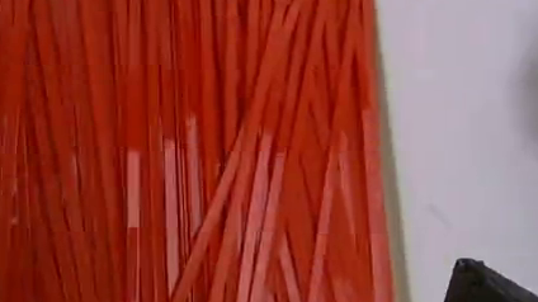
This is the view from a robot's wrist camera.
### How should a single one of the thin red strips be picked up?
Pinch it gently across its narrow width.

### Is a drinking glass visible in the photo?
No, there is no drinking glass visible.

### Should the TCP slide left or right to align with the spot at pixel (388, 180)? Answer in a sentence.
With the gripper as reference, the spot at pixel (388, 180) sits to the right.

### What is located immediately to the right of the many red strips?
A plain white surface.

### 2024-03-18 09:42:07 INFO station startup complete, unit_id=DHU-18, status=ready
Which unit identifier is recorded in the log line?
DHU-18

